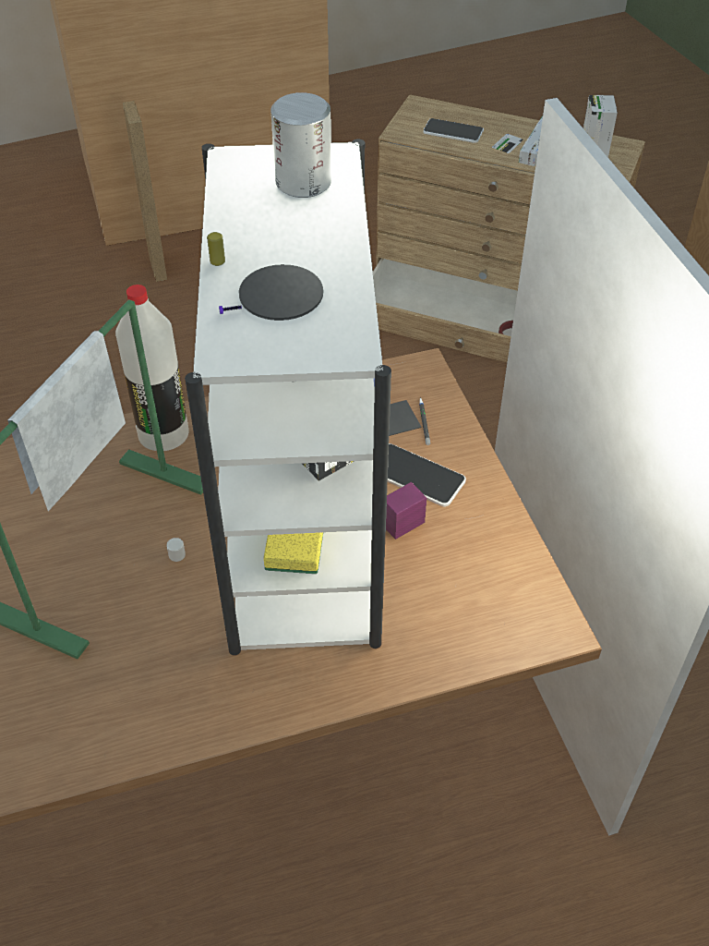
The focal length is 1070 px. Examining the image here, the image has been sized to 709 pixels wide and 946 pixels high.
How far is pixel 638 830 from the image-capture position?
7.067 ft

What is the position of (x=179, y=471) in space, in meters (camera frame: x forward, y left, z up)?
(1.778, 0.292, 0.002)

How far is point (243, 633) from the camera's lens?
1567mm

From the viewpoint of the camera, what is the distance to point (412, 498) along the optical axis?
167.0 centimetres

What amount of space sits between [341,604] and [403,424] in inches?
15.79

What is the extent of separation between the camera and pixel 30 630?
5.147 feet

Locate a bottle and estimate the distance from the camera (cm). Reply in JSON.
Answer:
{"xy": [157, 370], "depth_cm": 169.2}

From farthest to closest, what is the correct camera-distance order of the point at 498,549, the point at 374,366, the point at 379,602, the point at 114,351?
the point at 114,351 > the point at 498,549 > the point at 379,602 > the point at 374,366

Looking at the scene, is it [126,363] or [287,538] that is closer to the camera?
[287,538]

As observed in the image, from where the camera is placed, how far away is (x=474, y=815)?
2176 millimetres

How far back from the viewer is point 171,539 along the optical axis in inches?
65.34

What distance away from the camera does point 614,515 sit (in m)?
1.79

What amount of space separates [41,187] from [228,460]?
2768 mm

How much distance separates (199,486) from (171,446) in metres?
0.11

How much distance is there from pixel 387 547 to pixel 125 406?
1484 mm

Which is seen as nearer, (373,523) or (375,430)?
(375,430)

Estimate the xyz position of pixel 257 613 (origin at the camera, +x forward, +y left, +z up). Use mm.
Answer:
(1590, 145, -210)

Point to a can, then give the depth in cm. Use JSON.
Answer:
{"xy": [302, 144], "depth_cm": 131.9}

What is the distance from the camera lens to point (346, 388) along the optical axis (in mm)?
1336
